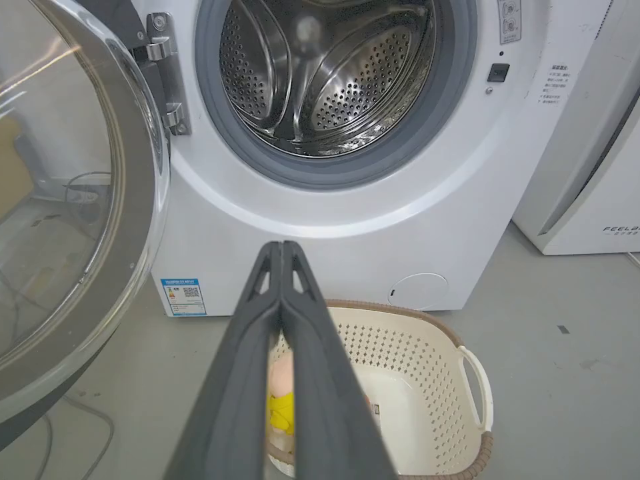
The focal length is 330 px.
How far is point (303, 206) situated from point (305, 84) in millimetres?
369

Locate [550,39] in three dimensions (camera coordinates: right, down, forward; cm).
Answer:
(26.3, -23.0, 37.9)

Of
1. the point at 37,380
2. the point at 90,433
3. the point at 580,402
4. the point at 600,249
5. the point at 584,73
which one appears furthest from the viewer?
the point at 600,249

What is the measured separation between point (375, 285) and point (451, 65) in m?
0.374

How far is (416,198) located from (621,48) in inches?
20.61

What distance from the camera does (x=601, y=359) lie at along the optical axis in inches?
26.16

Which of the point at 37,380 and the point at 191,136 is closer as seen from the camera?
the point at 37,380

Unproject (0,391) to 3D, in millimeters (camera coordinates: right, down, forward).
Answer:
(-228, 110, 204)

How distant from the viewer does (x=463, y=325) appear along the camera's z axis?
70.8cm

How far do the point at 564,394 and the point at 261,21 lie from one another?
91.0 cm

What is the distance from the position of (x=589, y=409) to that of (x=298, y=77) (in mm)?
846

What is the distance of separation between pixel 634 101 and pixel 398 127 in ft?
1.685

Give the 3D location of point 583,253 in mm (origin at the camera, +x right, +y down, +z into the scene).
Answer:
(684, 36, 896)

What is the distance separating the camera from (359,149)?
0.506m

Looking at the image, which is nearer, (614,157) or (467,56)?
(467,56)

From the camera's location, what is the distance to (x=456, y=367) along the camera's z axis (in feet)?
1.592

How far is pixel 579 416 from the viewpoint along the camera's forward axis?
1.888 feet

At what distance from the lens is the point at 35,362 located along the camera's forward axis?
234 mm

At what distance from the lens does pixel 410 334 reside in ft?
1.797

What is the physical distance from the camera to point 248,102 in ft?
2.384

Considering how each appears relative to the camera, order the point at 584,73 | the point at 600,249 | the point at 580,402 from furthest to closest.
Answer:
the point at 600,249
the point at 584,73
the point at 580,402

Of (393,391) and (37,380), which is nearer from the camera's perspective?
(37,380)

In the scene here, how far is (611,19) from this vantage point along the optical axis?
2.063ft
